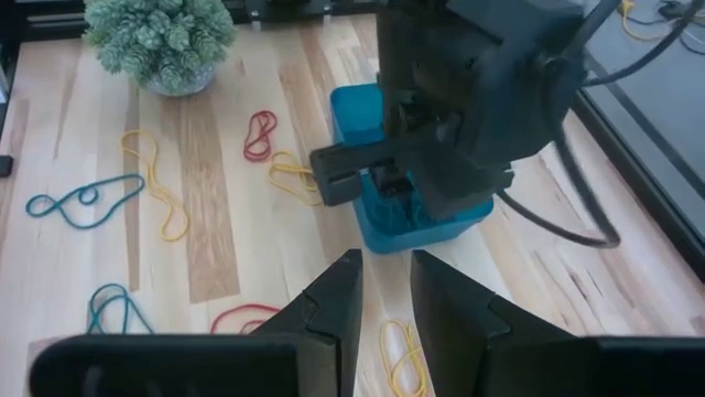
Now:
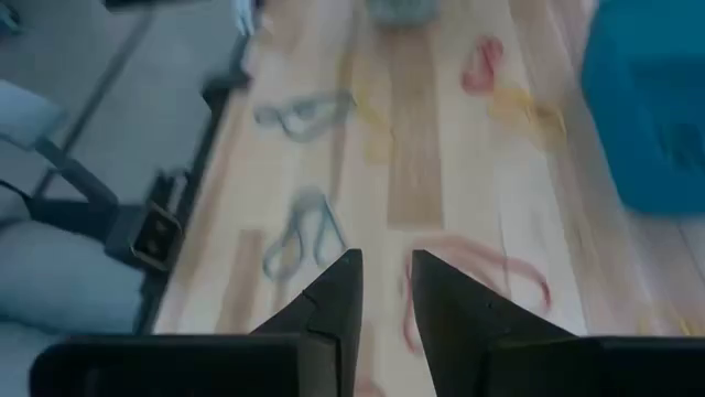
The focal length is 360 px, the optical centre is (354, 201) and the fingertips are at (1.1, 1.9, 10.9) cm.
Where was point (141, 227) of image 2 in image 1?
out of view
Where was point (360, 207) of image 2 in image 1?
[162, 290]
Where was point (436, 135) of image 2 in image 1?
[226, 205]
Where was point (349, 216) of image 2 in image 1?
[151, 302]
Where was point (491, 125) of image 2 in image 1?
[271, 191]
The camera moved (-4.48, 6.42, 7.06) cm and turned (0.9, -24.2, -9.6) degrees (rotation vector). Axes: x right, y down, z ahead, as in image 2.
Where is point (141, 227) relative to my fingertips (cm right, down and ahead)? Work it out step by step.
Match in image 1: out of view, so can't triangulate
Depth by eye ≈ 27.9 cm
Right of the camera ≈ -16.7 cm
Down from the camera ≈ 2.1 cm
Offset = (right, down, depth) − fingertips = (-16.7, 2.1, 27.9) − (1.1, 1.9, 10.9) = (-17.8, 0.2, 17.0) cm
Would the fingertips close on that exact spot? no
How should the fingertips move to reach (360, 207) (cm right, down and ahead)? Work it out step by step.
Match in image 1: (162, 290)
Lens distortion: small
Without the rotation = (162, 290) rotated by (-0.9, 24.2, 9.6) degrees = (318, 267)
Parallax in y = 267 − 207 = 60 px
Pixels from centre = 267 − 201 = 66 px
Depth = (focal length × move down − pixels from centre × move ahead) / parallax = (360 × 6.42 − 66 × 7.06) / 60 = (2311.2 − 465.96) / 60 = 1845.24 / 60 = 30.8 cm
Right of the camera = (x − centre x) × depth / focal length = (360 − 354) × 30.8 / 360 = 0.5 cm
Down from the camera = (y − centre y) × depth / focal length = (207 − 201) × 30.8 / 360 = 0.5 cm
Offset = (right, down, depth) − fingertips = (0.5, 0.5, 30.8) − (1.1, 1.9, 10.9) = (-0.6, -1.4, 19.9) cm
Would the fingertips close on that exact spot? no
